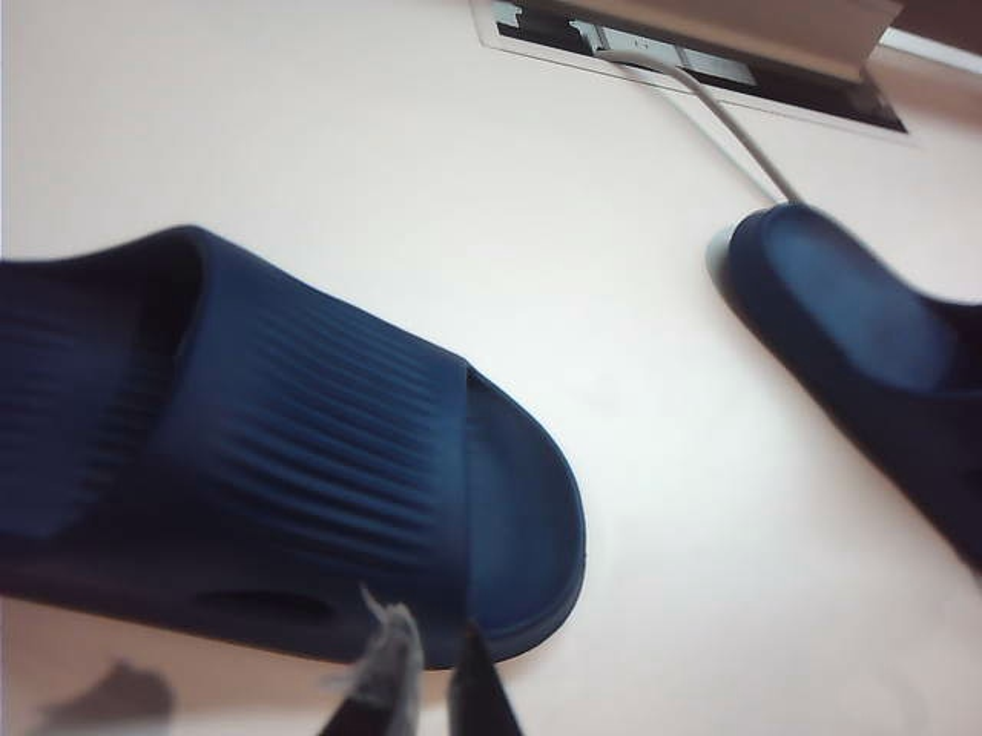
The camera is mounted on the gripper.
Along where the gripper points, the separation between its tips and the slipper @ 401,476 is 3.2 inches.
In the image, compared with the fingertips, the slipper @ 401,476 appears higher.
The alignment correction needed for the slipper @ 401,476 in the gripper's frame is 0.7 inches left and 1.3 inches down.
